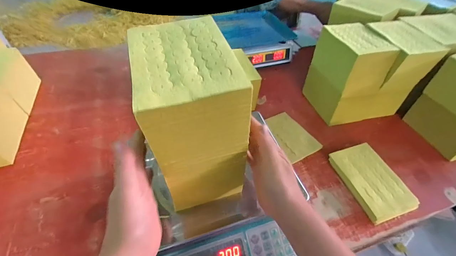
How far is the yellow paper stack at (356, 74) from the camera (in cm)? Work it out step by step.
Edges: (351, 23), (351, 122)
True size ≈ 28.1 cm
Size in pixels = 122 - 23 = 99 px
Focal length ≈ 220 px
Distance from the camera = focal length · true size / size in pixels = 220 · 28.1 / 99 = 62.4 cm
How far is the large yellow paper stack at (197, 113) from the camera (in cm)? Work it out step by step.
Edges: (177, 20), (206, 202)
True size ≈ 27.7 cm
Size in pixels = √((206 - 177)² + (202 - 20)²) = 184 px
Distance from the camera = focal length · true size / size in pixels = 220 · 27.7 / 184 = 33.1 cm
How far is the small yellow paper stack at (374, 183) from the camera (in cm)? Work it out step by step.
Edges: (349, 147), (399, 216)
True size ≈ 19.6 cm
Size in pixels = √((399 - 349)² + (216 - 147)²) = 85 px
Distance from the camera = focal length · true size / size in pixels = 220 · 19.6 / 85 = 50.7 cm
